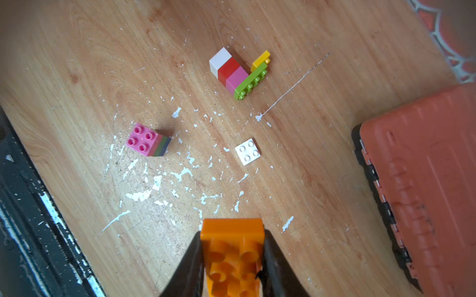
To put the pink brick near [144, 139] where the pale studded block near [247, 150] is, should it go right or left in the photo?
Right.
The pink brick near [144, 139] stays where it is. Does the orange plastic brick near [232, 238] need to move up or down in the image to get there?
Up.
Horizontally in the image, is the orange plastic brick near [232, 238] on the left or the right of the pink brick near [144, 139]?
Right.
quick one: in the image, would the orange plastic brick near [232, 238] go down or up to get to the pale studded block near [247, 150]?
Up.
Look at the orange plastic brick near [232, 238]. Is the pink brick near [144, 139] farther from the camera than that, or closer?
Farther.
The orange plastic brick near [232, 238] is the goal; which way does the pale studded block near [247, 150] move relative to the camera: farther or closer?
Closer.
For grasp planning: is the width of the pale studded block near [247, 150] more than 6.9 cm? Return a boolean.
False
